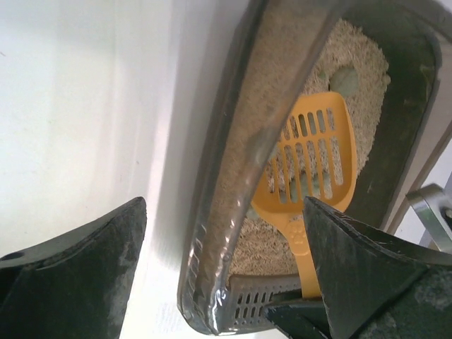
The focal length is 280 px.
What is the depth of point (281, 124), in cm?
18.7
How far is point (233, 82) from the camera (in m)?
0.20
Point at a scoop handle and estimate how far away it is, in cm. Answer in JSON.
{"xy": [294, 231], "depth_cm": 23.4}
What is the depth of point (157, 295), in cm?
30.6
